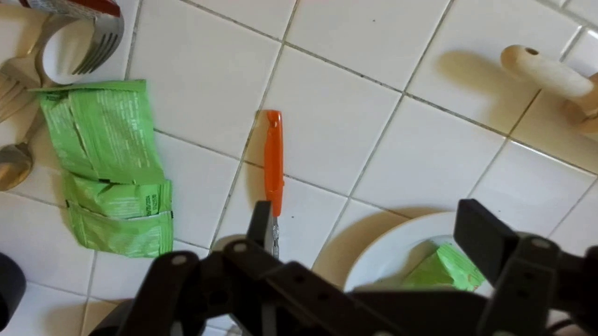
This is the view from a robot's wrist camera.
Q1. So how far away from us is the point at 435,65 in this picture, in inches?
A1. 11.4 inches

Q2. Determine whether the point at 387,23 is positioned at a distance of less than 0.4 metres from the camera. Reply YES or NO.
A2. YES

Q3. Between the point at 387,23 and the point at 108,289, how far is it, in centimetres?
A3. 40.5 centimetres

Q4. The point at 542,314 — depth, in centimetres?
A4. 7.7 centimetres

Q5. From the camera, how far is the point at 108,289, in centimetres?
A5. 39.4 centimetres

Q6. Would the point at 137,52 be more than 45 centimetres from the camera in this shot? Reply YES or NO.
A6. NO

